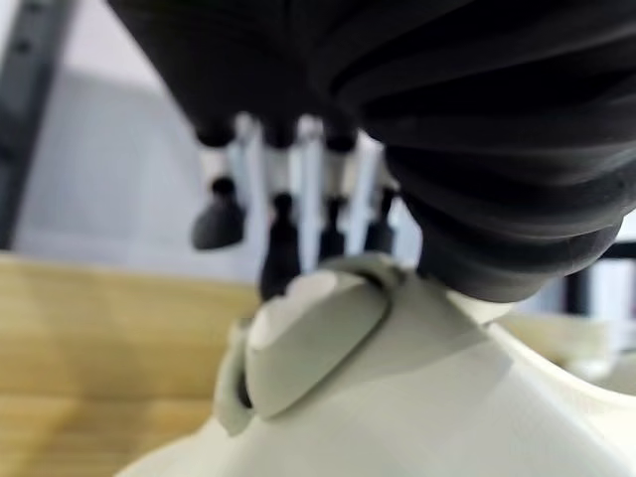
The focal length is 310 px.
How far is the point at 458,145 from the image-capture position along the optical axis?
0.063 metres

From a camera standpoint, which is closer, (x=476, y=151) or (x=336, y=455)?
(x=476, y=151)

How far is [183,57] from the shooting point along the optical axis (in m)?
0.093

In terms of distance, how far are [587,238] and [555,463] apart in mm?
56

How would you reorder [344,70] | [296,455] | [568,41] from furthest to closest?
[296,455], [344,70], [568,41]

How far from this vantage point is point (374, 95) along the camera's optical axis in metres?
0.066

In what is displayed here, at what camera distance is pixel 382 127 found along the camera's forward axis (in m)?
0.071

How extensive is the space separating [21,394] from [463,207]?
0.276 meters

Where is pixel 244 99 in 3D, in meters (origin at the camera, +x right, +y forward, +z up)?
(-0.028, 0.110, 0.055)

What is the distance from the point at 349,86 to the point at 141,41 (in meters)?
0.065

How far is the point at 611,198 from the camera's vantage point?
0.205 feet

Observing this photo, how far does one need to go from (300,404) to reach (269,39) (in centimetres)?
10.0

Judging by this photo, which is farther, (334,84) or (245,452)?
(245,452)

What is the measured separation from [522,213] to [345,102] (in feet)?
0.152

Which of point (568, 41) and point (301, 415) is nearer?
point (568, 41)

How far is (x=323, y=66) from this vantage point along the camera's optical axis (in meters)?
0.067

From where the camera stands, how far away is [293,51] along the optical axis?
7.7 cm

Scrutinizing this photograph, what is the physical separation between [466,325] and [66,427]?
0.256 m

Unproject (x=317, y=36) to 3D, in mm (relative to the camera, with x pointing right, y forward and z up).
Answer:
(-1, 63, 44)

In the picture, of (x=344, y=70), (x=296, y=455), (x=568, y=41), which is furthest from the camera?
(x=296, y=455)

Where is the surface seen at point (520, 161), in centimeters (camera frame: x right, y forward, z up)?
(3.9, 6.2, 1.9)

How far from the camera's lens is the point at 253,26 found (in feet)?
0.237

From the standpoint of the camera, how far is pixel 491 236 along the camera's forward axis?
0.078 metres
